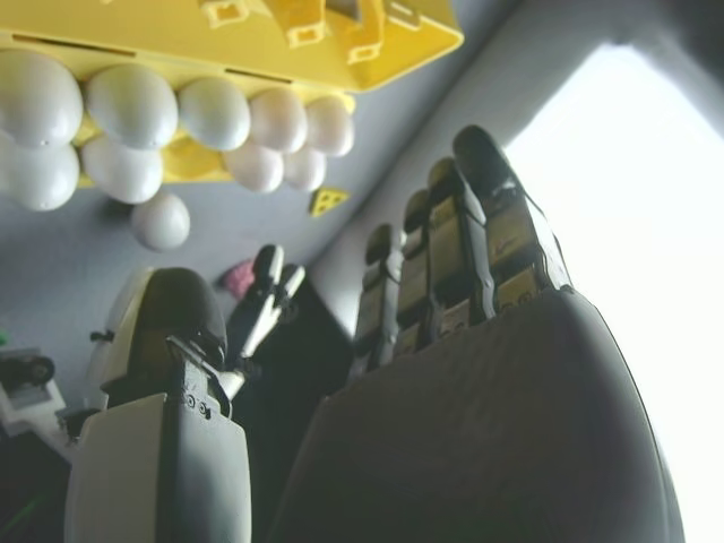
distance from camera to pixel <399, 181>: 44.4cm
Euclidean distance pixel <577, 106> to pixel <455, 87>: 12.2cm
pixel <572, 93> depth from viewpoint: 29.8cm
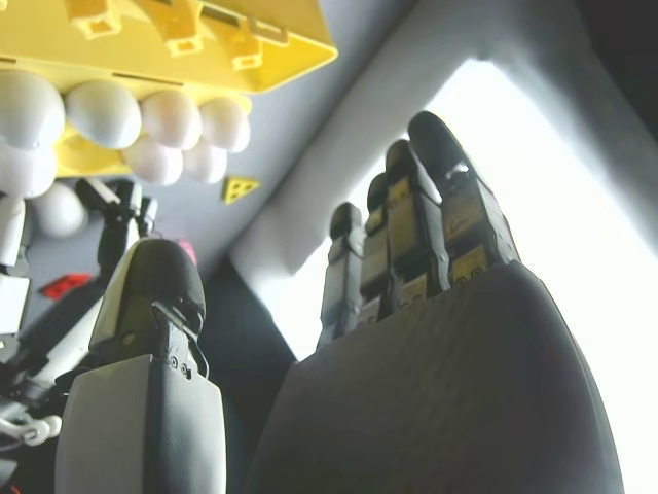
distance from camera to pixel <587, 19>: 28.0cm
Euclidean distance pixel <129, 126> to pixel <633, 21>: 38.9cm
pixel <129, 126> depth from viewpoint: 19.7cm
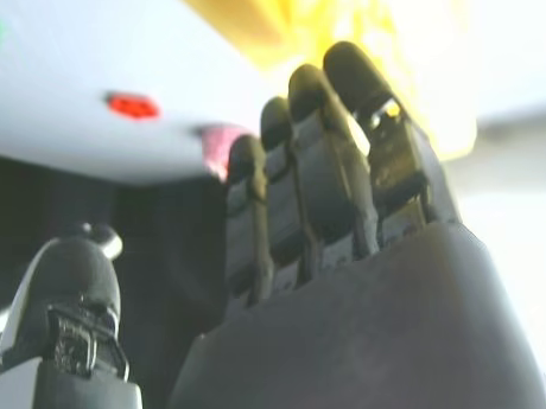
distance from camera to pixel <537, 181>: 37.3cm
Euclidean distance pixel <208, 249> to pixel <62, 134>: 27.9cm
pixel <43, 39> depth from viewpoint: 27.1cm
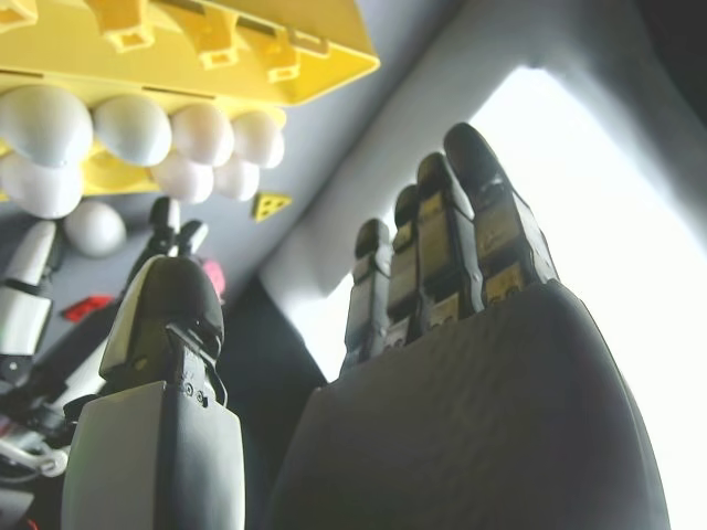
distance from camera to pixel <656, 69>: 27.0cm
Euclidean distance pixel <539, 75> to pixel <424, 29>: 11.1cm
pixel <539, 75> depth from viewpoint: 27.8cm
